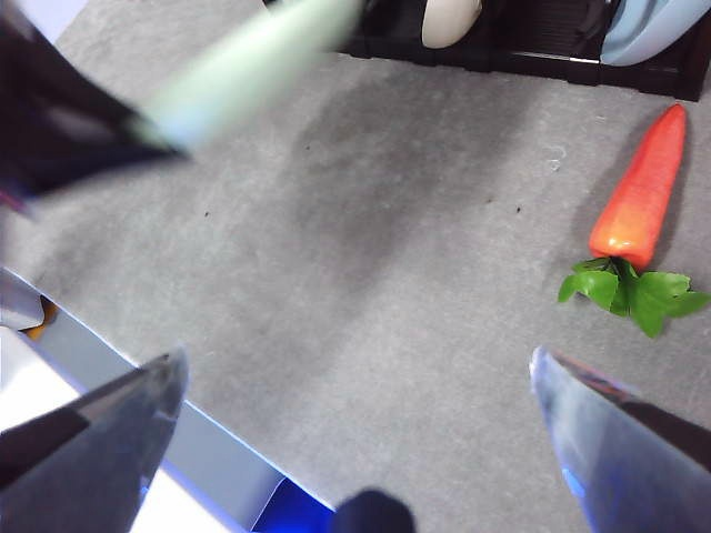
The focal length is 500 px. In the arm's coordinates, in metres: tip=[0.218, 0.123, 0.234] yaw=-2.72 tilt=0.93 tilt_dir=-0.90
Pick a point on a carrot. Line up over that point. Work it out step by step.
Carrot: pixel (641, 211)
Spot straight below the gripper: (469, 474)
Offset right in the image ≈ 0.129 m
Offset up in the image ≈ 0.149 m
Image right, in the arm's axes = (cos(yaw), sin(yaw)) = (cos(-2.72), sin(-2.72)) = (-0.912, -0.409)
Image up, in the arm's axes = (-sin(yaw), cos(yaw)) = (0.409, -0.912)
Move = offset right × image right + offset up × image up = 0.129 × (-0.912, -0.409) + 0.149 × (0.409, -0.912) = (-0.057, -0.189) m
Goal = tip + move = (0.218, 0.123) + (-0.057, -0.189) = (0.161, -0.066) m
Distance to move = √((-0.057)² + (-0.189)²) = 0.197 m
Lined up to begin with (within 0.02 m)? 0.197 ≥ 0.02, so no
